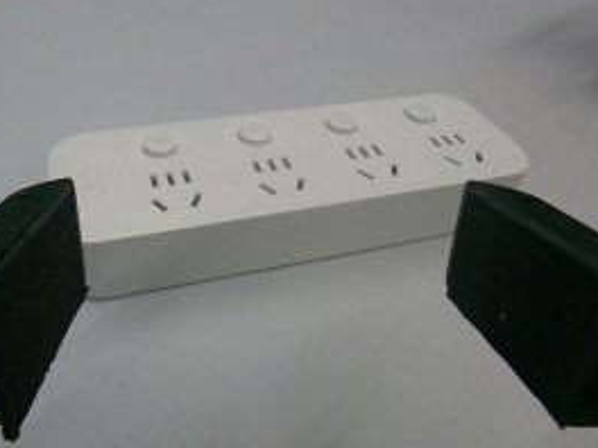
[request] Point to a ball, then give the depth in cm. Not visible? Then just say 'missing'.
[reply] missing
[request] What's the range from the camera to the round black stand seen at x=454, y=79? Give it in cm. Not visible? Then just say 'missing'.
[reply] missing
